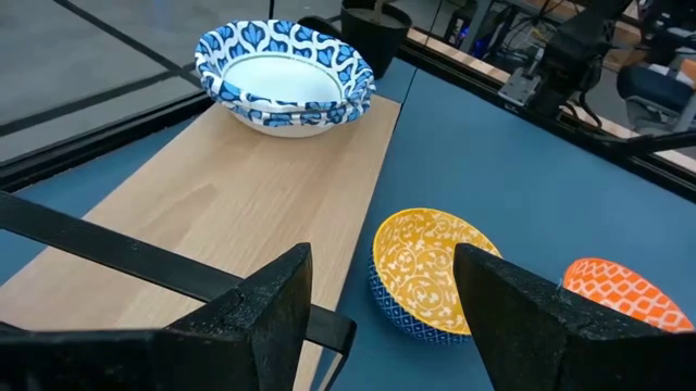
**How far past the fingertips, in the pointing direction, is the yellow bowl at <419, 235>?**
21.2 centimeters

**From the wrist camera, does the yellow bowl at <419, 235> show up left or right of the gripper?**
Right

